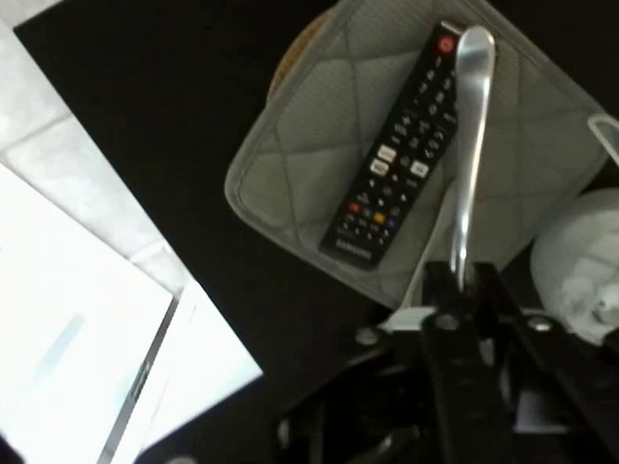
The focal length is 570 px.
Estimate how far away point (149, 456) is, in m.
0.087
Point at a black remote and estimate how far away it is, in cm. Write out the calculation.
Position in the image: (414, 140)
Opposite edges: (378, 133), (436, 164)
Apparent size = sqrt((436 - 378)**2 + (164 - 133)**2) = 66 px
Physical size ~ 4.2 cm
Distance from the camera = focal length * physical size / apparent size = 570 * 4.2 / 66 = 36.3 cm
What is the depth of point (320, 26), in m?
0.347
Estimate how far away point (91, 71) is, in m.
0.361
